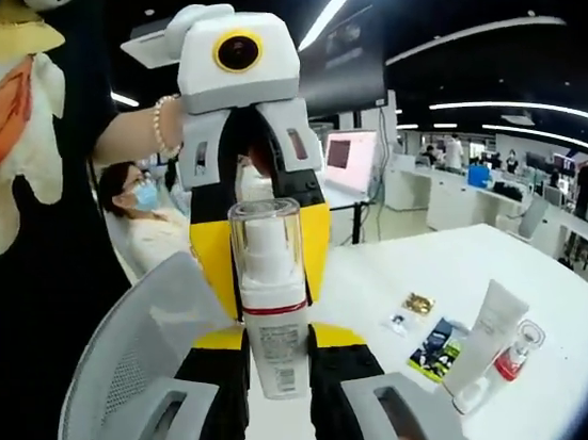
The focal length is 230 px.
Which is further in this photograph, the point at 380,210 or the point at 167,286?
the point at 380,210

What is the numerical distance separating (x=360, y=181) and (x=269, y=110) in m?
0.672

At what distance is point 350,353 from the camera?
0.077m

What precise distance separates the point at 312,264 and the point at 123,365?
0.740ft

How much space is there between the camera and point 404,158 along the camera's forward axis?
3.414 m

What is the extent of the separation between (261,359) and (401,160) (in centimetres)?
397.2

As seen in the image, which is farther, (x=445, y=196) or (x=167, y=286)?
(x=445, y=196)

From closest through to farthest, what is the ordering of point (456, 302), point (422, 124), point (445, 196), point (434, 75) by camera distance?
1. point (456, 302)
2. point (445, 196)
3. point (434, 75)
4. point (422, 124)

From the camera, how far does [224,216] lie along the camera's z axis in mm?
108

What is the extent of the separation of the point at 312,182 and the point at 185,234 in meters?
0.751

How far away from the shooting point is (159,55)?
6.252ft

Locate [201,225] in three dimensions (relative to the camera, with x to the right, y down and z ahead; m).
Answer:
(-0.046, 0.002, 0.105)

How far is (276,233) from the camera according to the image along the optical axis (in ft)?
0.269

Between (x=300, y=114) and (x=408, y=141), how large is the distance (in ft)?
18.061

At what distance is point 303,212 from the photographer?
117 mm

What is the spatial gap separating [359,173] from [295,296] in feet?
2.450

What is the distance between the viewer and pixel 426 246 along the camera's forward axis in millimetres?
678

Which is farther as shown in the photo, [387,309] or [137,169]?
[137,169]

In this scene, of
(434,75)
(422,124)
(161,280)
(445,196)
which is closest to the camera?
(161,280)

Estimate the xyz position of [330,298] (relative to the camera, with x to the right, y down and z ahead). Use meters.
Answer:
(0.079, 0.168, 0.460)

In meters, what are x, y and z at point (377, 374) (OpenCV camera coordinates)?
(0.031, 0.054, 0.062)

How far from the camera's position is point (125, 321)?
0.181 metres

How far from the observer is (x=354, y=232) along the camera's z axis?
96.2cm
